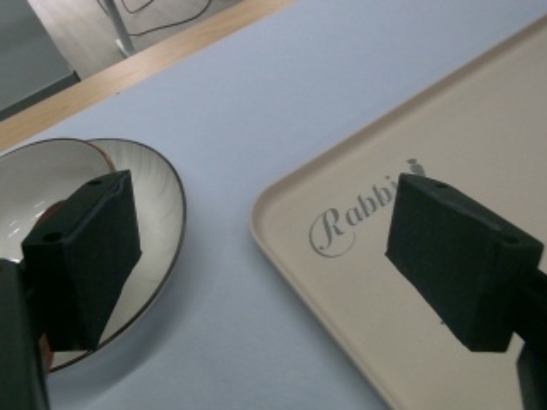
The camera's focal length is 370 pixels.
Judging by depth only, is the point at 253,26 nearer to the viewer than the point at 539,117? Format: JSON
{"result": false}
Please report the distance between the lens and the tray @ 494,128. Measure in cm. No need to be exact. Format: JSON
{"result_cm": 28}
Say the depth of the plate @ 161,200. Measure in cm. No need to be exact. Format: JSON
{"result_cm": 26}
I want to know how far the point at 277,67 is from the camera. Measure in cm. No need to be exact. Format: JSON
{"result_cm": 37}
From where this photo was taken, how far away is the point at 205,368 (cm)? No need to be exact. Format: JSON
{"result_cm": 20}
